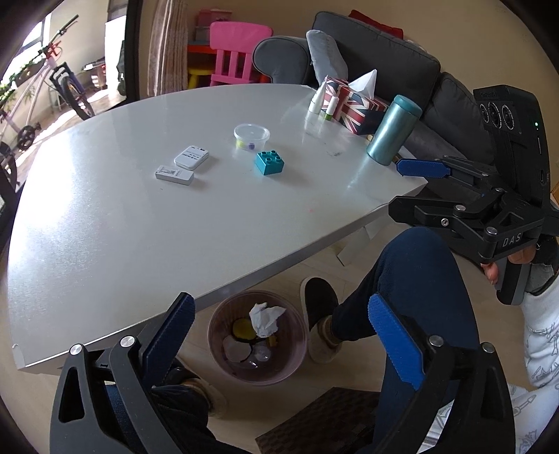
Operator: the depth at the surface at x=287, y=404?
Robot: 49.5 cm
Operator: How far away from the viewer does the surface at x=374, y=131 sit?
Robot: 49.9 cm
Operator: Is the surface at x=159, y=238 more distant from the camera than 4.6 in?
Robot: yes
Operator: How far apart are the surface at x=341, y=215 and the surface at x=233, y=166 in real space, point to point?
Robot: 17.4 cm
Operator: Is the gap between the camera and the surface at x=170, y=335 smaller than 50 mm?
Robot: no
